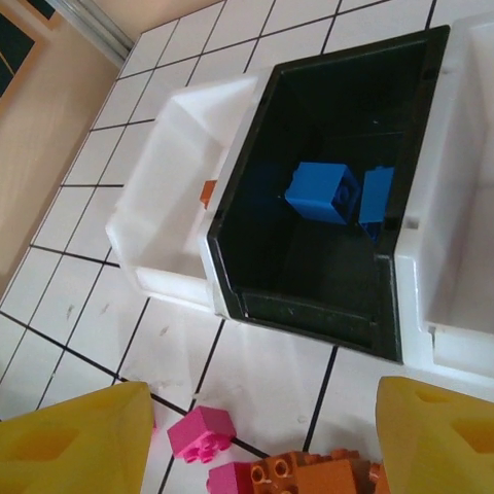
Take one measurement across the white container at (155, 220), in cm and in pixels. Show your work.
Real size ≈ 17.9 cm
Edge pixels: (154, 292), (204, 84)
Apparent size = √((204 − 154)² + (292 − 84)²) = 214 px
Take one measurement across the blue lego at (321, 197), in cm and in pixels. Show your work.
Real size ≈ 4.2 cm
Edge pixels: (318, 220), (327, 163)
Apparent size = √((327 − 318)² + (220 − 163)²) = 58 px
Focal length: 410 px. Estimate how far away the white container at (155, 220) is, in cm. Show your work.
Distance from the camera = focal length × real size ÷ apparent size = 410 × 17.9 ÷ 214 = 34.3 cm
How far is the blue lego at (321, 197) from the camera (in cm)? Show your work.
Distance from the camera = focal length × real size ÷ apparent size = 410 × 4.2 ÷ 58 = 29.7 cm
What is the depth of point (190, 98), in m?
0.354
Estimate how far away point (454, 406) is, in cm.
7.3
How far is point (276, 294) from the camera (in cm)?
25.5
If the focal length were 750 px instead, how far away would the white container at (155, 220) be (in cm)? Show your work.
Distance from the camera = focal length × real size ÷ apparent size = 750 × 17.9 ÷ 214 = 62.7 cm
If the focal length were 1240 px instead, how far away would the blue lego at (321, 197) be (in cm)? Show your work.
Distance from the camera = focal length × real size ÷ apparent size = 1240 × 4.2 ÷ 58 = 89.8 cm
